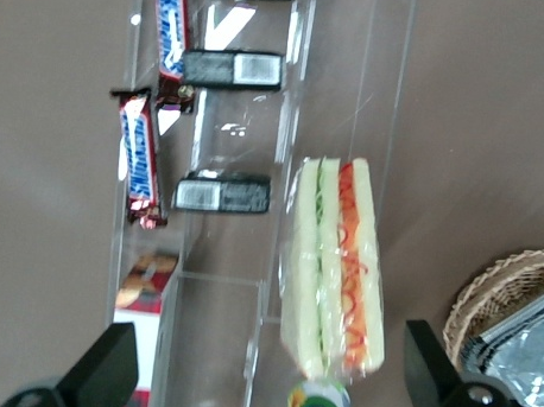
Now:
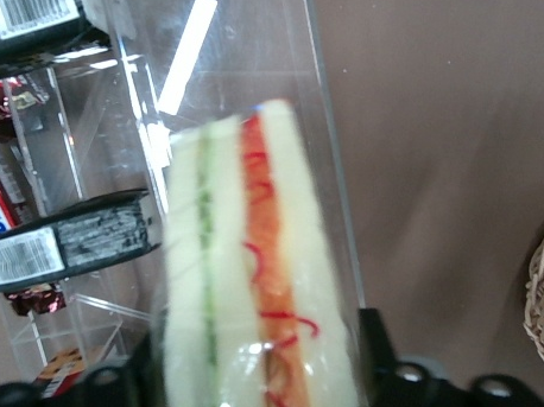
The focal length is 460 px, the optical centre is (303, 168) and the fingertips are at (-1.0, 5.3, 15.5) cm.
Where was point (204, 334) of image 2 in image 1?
[317, 261]
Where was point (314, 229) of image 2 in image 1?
[372, 228]
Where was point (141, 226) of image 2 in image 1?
[268, 199]
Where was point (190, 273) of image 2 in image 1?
[311, 233]
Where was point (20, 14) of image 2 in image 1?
[249, 73]
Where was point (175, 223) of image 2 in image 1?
[303, 207]
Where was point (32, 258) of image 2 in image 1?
[204, 196]
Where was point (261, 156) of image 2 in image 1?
[350, 186]
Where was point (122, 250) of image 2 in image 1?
[253, 209]
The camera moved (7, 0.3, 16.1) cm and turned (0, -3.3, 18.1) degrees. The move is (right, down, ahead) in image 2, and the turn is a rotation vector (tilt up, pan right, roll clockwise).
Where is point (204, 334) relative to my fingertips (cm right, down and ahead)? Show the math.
Match in image 1: (317, 261)
Lens distortion: small
Corrected for the turn = (317, 261) rotated by (0, 3.3, -18.1) degrees = (372, 248)
Shift in x = 372 − 204 = 168 px
Pixels from centre = 372 − 303 = 69 px
Depth = (focal length × move right − pixels from centre × move ahead) ÷ shift = (460 × 7 − 69 × 16.1) ÷ 168 = (3220 − 1110.9) ÷ 168 = 2109.1 ÷ 168 = 12.6 cm
Right of the camera = (x − centre x) × depth ÷ focal length = (204 − 303) × 12.6 ÷ 460 = -2.7 cm
Down from the camera = (y − centre y) × depth ÷ focal length = (334 − 168) × 12.6 ÷ 460 = 4.5 cm
Offset = (right, down, depth) − fingertips = (-2.7, 4.5, 12.6) − (-1.0, 5.3, 15.5) = (-1.7, -0.8, -2.9) cm
Between the fingers? maybe
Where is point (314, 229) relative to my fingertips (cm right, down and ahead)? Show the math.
Match in image 1: (372, 228)
Lens distortion: small
Corrected for the turn = (372, 228) rotated by (0, 3.3, -18.1) degrees = (414, 200)
Shift in x = 414 − 314 = 100 px
Pixels from centre = 414 − 303 = 111 px
Depth = (focal length × move right − pixels from centre × move ahead) ÷ shift = (460 × 7 − 111 × 16.1) ÷ 100 = (3220 − 1787.1) ÷ 100 = 1432.9 ÷ 100 = 14.3 cm
Right of the camera = (x − centre x) × depth ÷ focal length = (314 − 303) × 14.3 ÷ 460 = 0.3 cm
Down from the camera = (y − centre y) × depth ÷ focal length = (229 − 168) × 14.3 ÷ 460 = 1.9 cm
Offset = (right, down, depth) − fingertips = (0.3, 1.9, 14.3) − (-1.0, 5.3, 15.5) = (1.3, -3.4, -1.2) cm
Between the fingers? no
